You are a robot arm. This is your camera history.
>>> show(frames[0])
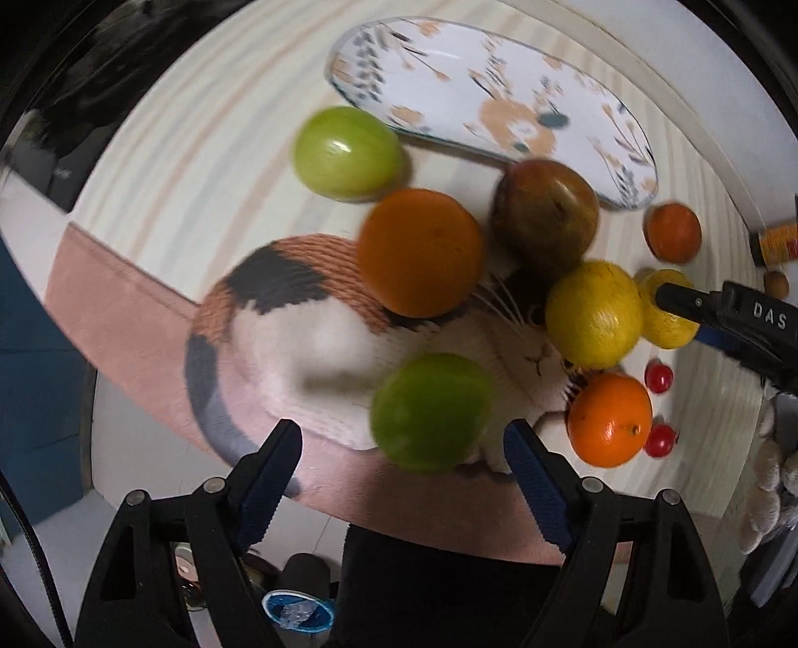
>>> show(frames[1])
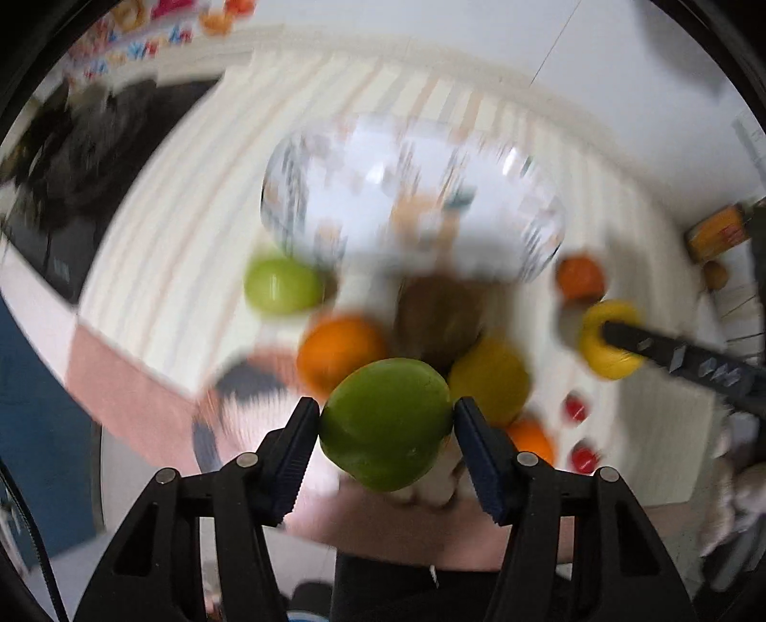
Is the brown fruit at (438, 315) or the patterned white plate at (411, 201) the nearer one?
The brown fruit.

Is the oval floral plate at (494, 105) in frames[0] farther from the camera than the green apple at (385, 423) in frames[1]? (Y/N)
Y.

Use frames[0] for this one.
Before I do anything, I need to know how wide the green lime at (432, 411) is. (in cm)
5.4 cm.

